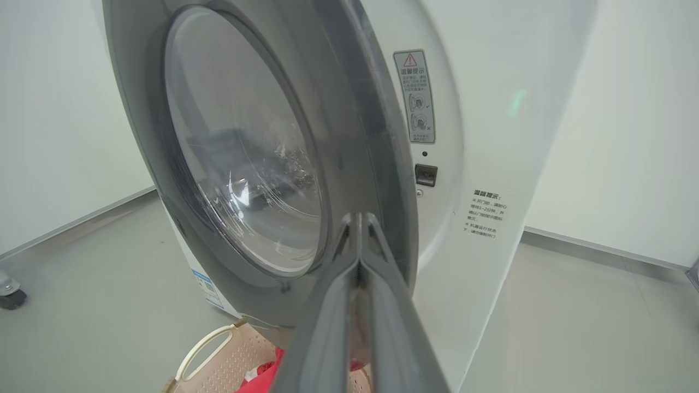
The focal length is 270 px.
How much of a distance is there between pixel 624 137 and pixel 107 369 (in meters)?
1.31

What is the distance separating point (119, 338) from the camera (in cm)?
62.9

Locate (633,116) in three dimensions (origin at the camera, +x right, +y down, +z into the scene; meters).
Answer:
(0.667, -0.233, 0.584)

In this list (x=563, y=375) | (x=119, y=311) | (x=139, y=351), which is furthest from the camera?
(x=119, y=311)

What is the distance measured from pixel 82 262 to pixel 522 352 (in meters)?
1.30

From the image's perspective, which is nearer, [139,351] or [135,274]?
[139,351]

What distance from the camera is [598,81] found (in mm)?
580

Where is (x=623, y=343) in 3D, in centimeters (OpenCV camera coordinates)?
(60.1, 27.8, 54.3)

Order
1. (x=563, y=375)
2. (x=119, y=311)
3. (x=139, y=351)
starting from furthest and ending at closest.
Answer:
(x=119, y=311)
(x=139, y=351)
(x=563, y=375)

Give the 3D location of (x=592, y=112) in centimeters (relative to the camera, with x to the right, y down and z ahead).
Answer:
(59.1, -25.1, 61.6)

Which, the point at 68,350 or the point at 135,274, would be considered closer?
the point at 68,350

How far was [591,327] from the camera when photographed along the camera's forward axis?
0.58 m

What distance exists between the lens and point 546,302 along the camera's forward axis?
65.4 centimetres

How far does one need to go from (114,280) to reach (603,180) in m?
1.41

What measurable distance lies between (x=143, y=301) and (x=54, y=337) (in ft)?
0.69

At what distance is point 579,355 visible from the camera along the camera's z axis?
0.53 m

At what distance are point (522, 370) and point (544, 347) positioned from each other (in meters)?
0.09

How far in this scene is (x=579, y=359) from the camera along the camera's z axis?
52.6 centimetres

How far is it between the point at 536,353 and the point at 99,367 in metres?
0.96

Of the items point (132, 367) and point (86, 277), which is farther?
point (86, 277)

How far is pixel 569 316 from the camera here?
2.014ft

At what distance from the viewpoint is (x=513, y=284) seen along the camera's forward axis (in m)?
0.71

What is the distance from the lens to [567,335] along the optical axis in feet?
1.88
